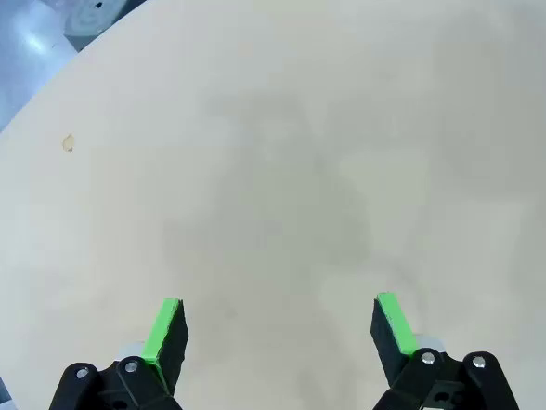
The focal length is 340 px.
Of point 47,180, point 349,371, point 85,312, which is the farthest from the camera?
point 47,180

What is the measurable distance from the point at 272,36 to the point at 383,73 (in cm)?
10.4

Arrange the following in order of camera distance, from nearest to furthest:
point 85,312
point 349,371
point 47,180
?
point 349,371
point 85,312
point 47,180

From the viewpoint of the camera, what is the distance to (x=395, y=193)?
0.811 feet

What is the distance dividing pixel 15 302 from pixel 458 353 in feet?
1.425

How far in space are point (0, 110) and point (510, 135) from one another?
2.252m

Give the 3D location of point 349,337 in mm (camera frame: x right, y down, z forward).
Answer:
(58, 100, 237)

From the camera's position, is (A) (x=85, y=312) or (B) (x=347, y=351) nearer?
(B) (x=347, y=351)

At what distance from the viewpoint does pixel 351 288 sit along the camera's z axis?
24.2 centimetres

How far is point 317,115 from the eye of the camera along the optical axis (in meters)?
0.264

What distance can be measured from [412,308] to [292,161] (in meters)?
0.147

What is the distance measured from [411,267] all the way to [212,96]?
216 millimetres

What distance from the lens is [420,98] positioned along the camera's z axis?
25.5cm

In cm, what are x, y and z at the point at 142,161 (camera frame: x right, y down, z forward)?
(-11.4, -3.8, 27.9)

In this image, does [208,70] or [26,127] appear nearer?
[208,70]

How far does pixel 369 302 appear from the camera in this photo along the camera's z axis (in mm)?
239

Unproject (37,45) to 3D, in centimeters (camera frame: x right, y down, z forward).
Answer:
(-141.3, -95.9, 150.1)

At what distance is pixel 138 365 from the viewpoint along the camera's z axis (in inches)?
3.59

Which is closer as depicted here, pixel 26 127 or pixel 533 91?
pixel 533 91

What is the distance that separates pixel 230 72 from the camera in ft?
0.917

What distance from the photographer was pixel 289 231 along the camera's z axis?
25.4 cm

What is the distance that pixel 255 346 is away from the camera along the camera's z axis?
9.64 inches
